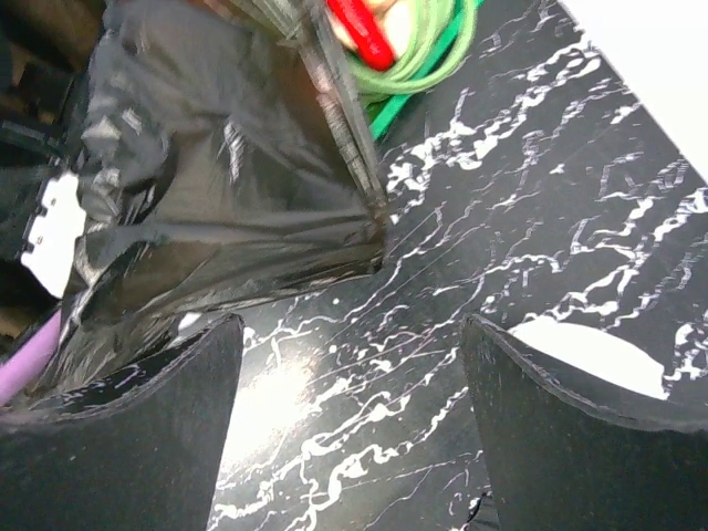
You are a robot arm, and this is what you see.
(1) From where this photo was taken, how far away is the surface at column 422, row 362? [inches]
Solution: 17.7 in
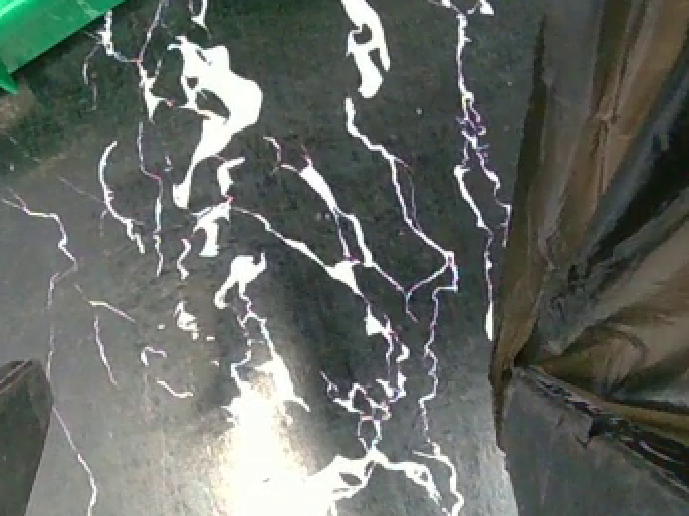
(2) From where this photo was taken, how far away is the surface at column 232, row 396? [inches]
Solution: 10.5 in
